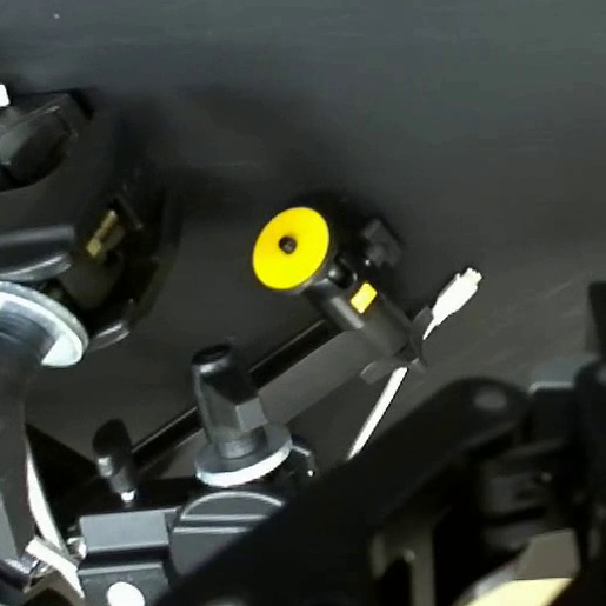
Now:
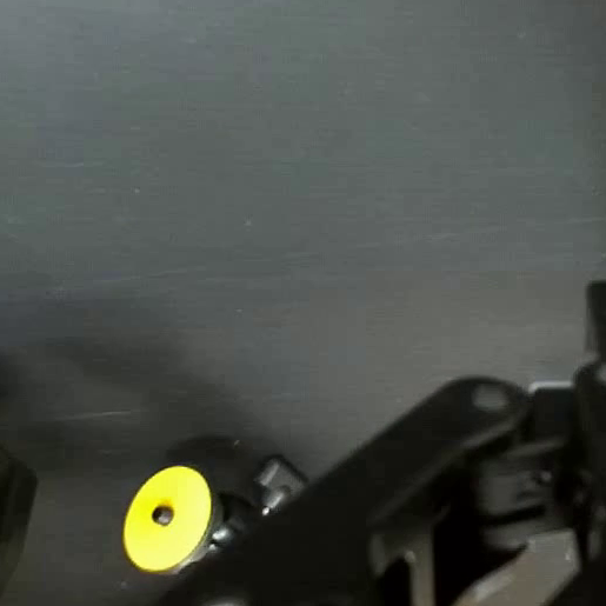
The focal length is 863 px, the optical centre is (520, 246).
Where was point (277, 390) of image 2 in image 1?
[384, 149]
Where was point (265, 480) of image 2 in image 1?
[367, 234]
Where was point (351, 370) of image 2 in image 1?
[451, 133]
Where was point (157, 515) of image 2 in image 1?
[282, 244]
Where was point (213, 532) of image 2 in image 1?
[328, 267]
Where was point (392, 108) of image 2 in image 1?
out of view
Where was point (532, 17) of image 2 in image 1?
out of view
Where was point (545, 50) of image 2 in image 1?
out of view
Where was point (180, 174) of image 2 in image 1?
out of view
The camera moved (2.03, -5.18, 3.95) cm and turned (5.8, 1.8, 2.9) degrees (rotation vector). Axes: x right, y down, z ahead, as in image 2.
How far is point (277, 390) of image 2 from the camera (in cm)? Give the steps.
Same point in image 1: (384, 149)
Lens distortion: small
With the camera's turn undone = (384, 149) rotated by (-5.8, -1.8, -2.9) degrees = (354, 244)
Shift in y = 244 - 390 = -146 px
Pixels from centre = 244 - 246 = -2 px
Depth = (focal length · move down - pixels from centre · move ahead) / shift = (863 · (-5.18) - (-2) · 3.95) / (-146) = (-4470.34 - (-7.9)) / (-146) = -4462.44 / (-146) = 30.6 cm
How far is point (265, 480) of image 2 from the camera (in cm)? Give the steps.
Same point in image 1: (367, 234)
Lens distortion: small
With the camera's turn undone = (367, 234) rotated by (-5.8, -1.8, -2.9) degrees = (340, 330)
Shift in y = 330 - 480 = -150 px
Pixels from centre = 330 - 246 = 84 px
Depth = (focal length · move down - pixels from centre · move ahead) / shift = (863 · (-5.18) - 84 · 3.95) / (-150) = (-4470.34 - 331.8) / (-150) = -4802.14 / (-150) = 32.0 cm
